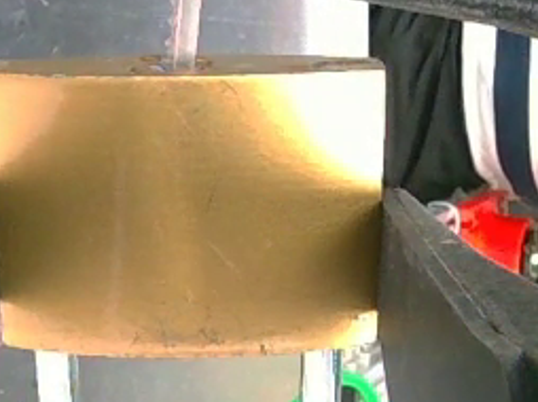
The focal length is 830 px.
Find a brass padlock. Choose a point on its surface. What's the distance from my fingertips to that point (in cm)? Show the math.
Where the fingertips would meet: pixel (194, 210), depth: about 14.9 cm
Brass padlock: pixel (185, 212), depth: about 13.2 cm
Forward = object depth - fingertip depth = 13.2 - 14.9 = -1.7 cm
Right of the fingertips: about -0.1 cm
Down from the fingertips: about -0.2 cm
Distance = sqrt(forward^2 + right^2 + down^2) = sqrt((-1.7)^2 + (-0.1)^2 + (-0.2)^2) = 1.7 cm
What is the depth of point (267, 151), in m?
0.13
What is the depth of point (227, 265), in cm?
13.4
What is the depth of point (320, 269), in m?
0.14
